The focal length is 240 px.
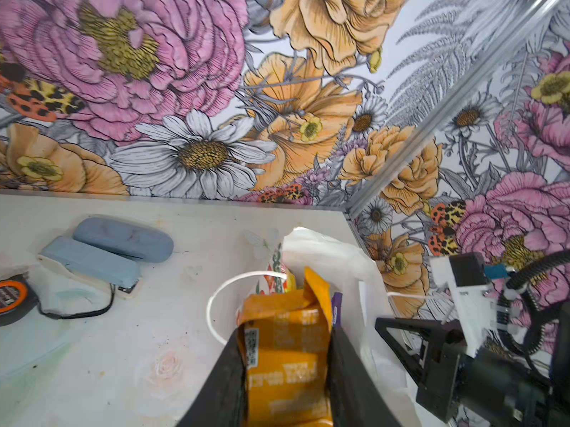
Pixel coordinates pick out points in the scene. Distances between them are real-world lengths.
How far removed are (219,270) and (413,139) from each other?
0.64m

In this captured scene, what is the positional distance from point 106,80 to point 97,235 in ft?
0.80

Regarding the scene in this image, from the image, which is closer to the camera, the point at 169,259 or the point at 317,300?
the point at 317,300

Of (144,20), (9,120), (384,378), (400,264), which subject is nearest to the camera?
(384,378)

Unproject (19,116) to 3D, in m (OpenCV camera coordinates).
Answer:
(-0.417, -0.143, 0.378)

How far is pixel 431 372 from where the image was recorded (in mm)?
239

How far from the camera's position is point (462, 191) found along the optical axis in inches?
24.04

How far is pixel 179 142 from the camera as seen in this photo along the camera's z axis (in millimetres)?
494

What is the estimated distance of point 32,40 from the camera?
12.43 inches

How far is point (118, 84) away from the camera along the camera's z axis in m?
0.38

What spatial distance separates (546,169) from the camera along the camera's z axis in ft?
1.57

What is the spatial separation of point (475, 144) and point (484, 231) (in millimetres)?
202

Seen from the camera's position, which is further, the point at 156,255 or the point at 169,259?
the point at 169,259

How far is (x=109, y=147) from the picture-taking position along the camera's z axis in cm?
45.8

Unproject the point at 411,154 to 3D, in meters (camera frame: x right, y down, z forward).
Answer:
(0.385, -0.168, 0.721)

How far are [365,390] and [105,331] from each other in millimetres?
466

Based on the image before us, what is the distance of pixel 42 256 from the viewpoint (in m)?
0.39

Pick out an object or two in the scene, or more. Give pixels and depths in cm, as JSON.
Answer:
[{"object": "pale table", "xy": [133, 344], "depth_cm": 39.7}, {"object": "rounded grey-blue case", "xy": [123, 240], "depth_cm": 44.5}, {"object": "round black-orange tape measure", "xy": [3, 299], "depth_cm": 33.7}, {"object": "flatter grey-blue case", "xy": [92, 264], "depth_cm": 38.6}, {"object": "metal corner post", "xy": [447, 107], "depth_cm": 62.4}]
